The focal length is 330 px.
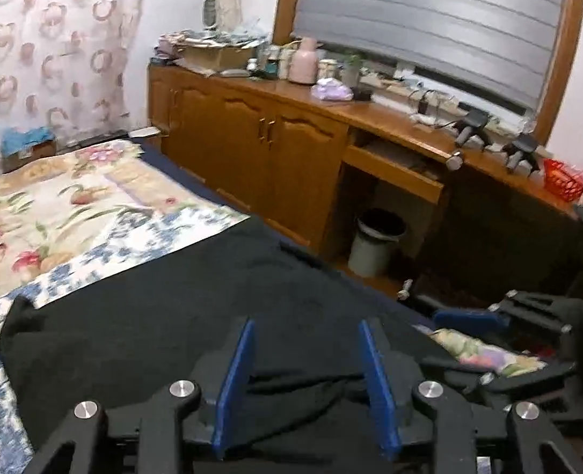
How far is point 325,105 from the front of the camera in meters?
1.153

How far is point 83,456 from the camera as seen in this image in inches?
1.88

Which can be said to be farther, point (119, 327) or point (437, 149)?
point (437, 149)

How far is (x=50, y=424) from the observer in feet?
0.553

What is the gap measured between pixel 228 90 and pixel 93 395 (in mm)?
1414

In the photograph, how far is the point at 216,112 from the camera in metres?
1.472

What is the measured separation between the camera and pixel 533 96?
973 mm

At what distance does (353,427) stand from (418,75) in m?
1.469

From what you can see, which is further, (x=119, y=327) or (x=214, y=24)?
(x=214, y=24)

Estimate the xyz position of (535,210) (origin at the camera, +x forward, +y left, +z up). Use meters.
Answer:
(0.540, -0.492, 0.058)

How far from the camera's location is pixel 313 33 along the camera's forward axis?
4.839 feet

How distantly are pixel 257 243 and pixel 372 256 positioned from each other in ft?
3.678

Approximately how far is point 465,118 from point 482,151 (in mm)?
155

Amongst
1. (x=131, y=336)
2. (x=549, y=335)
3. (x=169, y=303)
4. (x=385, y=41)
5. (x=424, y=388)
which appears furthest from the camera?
(x=385, y=41)

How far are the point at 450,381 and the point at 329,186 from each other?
112.3 cm

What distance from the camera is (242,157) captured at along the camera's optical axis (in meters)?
1.475

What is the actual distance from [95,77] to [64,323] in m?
1.774

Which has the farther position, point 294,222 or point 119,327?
point 294,222

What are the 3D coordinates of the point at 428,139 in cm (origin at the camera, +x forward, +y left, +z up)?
(104.4, -46.9, 34.1)

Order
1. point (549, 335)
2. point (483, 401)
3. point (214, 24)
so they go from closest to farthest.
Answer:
point (483, 401) → point (549, 335) → point (214, 24)

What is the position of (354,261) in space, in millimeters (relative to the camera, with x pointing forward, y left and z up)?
(1474, -283, -111)

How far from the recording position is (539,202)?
0.523 metres

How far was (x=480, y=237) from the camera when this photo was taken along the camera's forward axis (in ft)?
2.312
